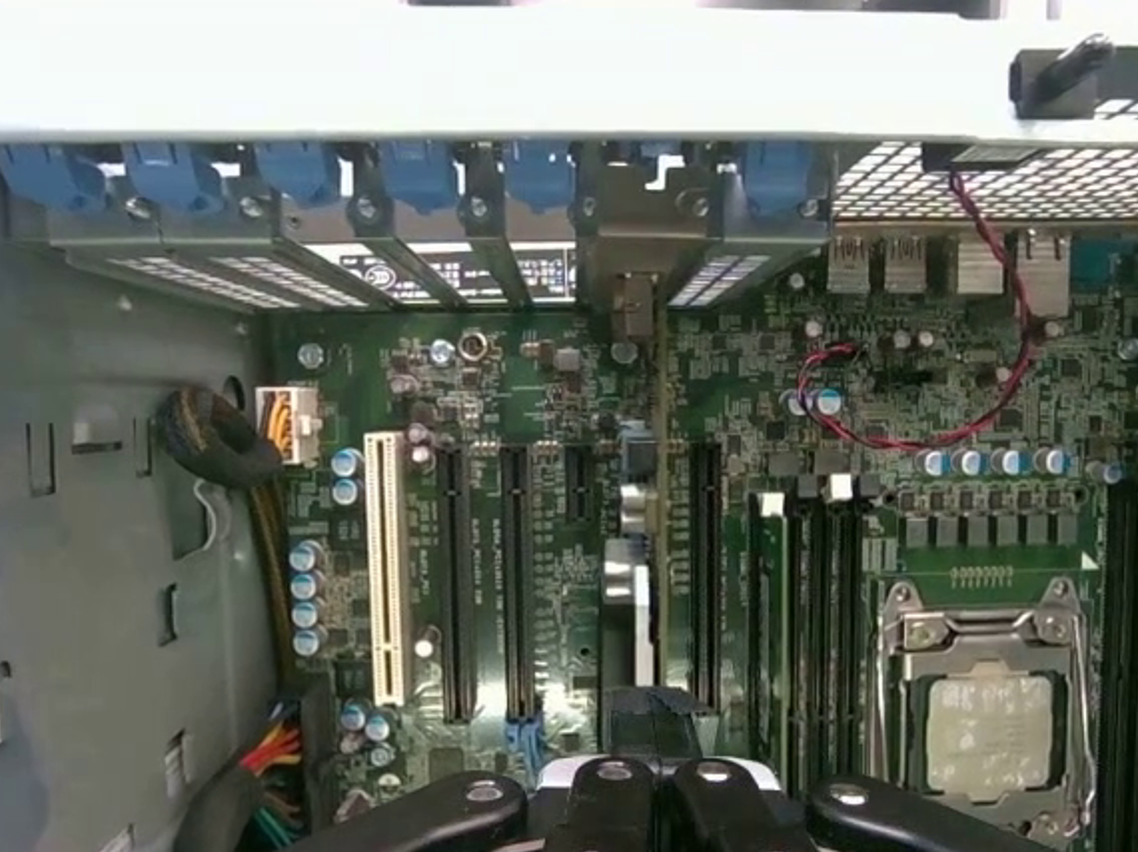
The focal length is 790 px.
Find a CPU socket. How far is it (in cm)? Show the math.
Pixel: (981, 719)
Edge pixels: (875, 715), (1088, 712)
Size in pixels = √((1088 - 875)² + (715 - 712)²) = 213 px
Real size ≈ 7.4 cm
Depth = focal length · real size / size in pixels = 790 · 7.4 / 213 = 27.4 cm
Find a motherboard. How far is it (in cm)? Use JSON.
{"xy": [891, 603], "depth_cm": 26.4}
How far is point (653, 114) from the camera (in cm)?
10.3
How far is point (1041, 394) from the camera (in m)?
0.262
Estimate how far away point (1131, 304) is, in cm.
26.2
